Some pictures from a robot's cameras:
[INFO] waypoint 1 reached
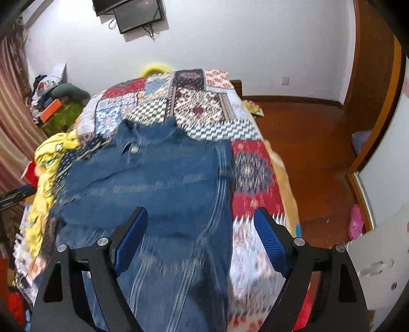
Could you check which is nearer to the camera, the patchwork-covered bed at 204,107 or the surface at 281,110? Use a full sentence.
Out of the patchwork-covered bed at 204,107 and the surface at 281,110, closest to the camera is the patchwork-covered bed at 204,107.

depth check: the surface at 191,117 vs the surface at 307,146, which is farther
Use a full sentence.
Of the surface at 191,117 and the surface at 307,146, the camera is farther from the surface at 307,146.

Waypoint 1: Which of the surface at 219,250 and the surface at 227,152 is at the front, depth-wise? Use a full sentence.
When the surface at 219,250 and the surface at 227,152 are compared by distance to the camera, the closer is the surface at 219,250.

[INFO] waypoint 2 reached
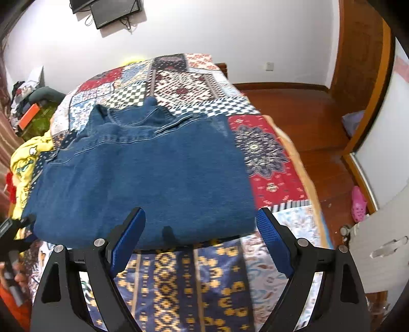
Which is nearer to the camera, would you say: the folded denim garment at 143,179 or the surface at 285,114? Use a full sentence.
In the comparison between the folded denim garment at 143,179 and the surface at 285,114, the closer to the camera is the folded denim garment at 143,179.

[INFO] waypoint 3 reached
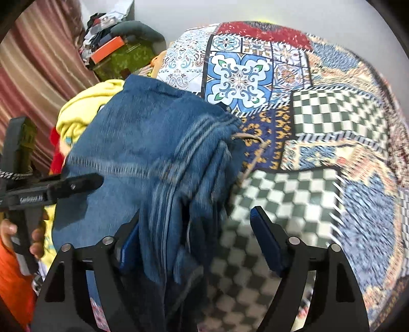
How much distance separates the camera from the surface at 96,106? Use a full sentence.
Along the camera's viewing axis, the surface at 96,106 is 0.242 meters out.

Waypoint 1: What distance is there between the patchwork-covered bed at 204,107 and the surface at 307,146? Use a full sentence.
A straight line from the patchwork-covered bed at 204,107 to the surface at 307,146 would be 0.950 meters long.

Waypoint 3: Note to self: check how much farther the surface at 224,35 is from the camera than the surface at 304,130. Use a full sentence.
The offset in depth of the surface at 224,35 relative to the surface at 304,130 is 0.103 meters.

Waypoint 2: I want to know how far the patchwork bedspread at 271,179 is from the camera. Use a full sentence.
Measured from the camera, the patchwork bedspread at 271,179 is 0.196 meters away.

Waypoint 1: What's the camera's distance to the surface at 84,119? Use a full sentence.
The distance between the camera and the surface at 84,119 comes out to 0.584 meters.

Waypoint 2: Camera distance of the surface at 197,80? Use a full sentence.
The camera sees the surface at 197,80 at a depth of 0.489 meters.

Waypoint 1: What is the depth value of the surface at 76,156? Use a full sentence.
The surface at 76,156 has a depth from the camera of 0.508 meters.

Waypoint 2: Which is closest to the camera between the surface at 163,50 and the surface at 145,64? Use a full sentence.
Of the surface at 145,64 and the surface at 163,50, the one nearer the lens is the surface at 145,64.

